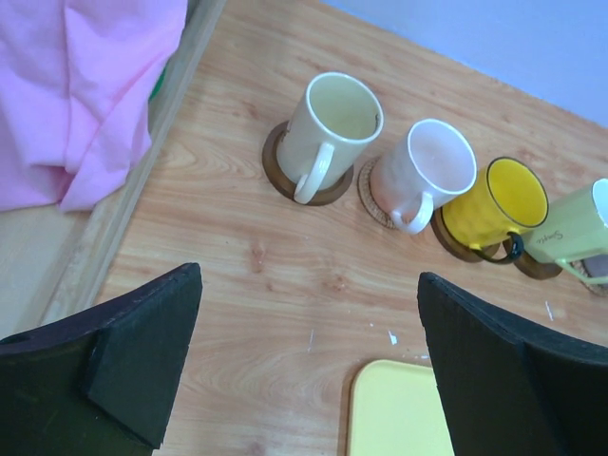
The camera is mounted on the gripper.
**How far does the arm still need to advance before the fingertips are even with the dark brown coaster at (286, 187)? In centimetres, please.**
21.3cm in the pointing direction.

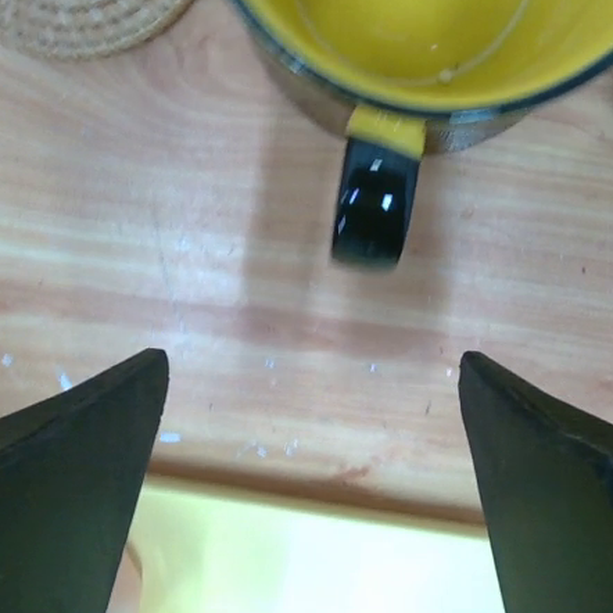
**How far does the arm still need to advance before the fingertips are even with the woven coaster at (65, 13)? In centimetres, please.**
9.3cm in the pointing direction.

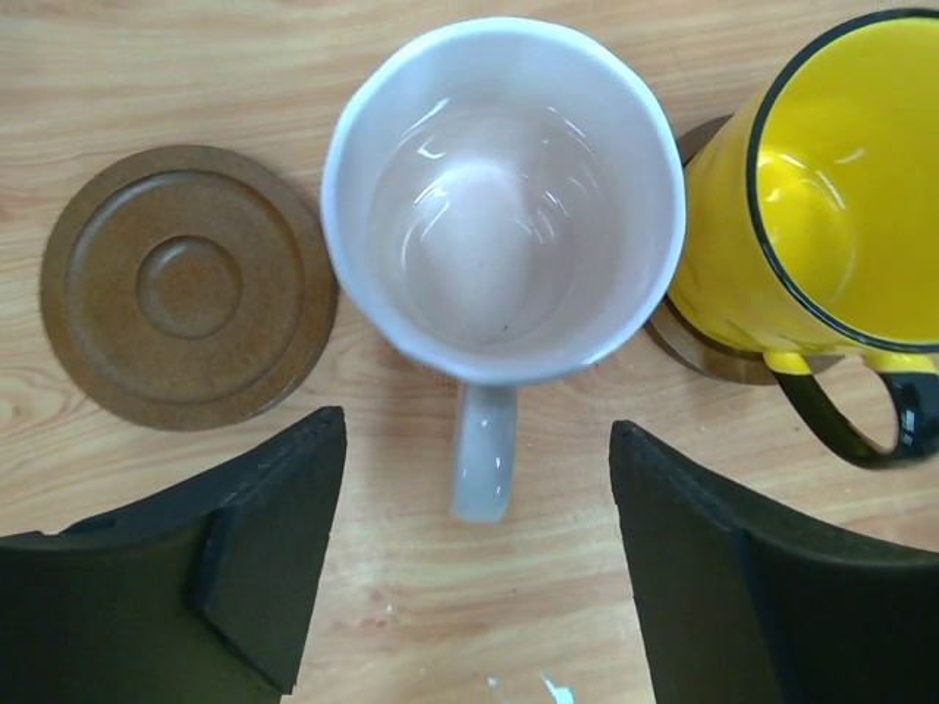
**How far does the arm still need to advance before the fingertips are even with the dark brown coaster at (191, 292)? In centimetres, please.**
7.7cm in the pointing direction.

